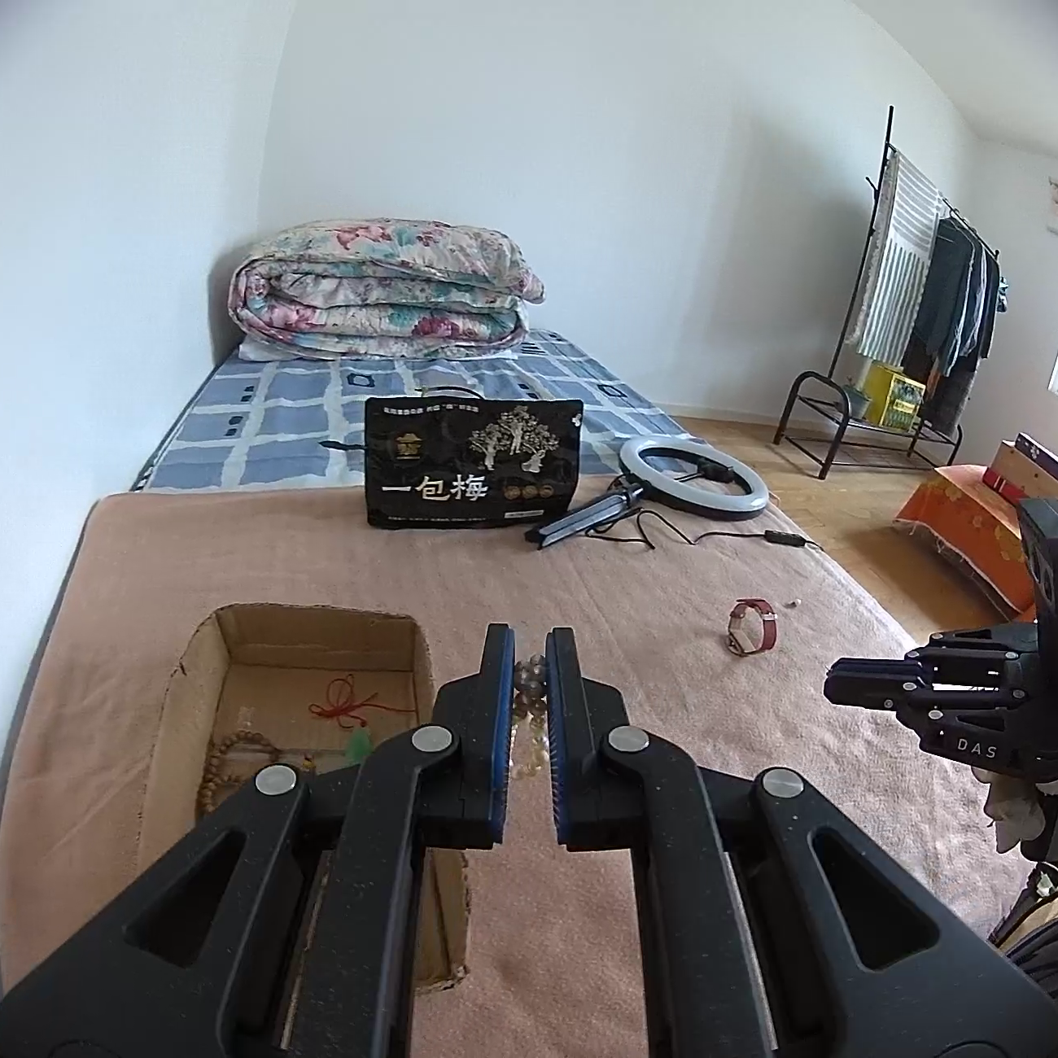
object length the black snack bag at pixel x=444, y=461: 23cm
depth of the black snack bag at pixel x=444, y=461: 52cm
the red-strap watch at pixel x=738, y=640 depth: 46cm
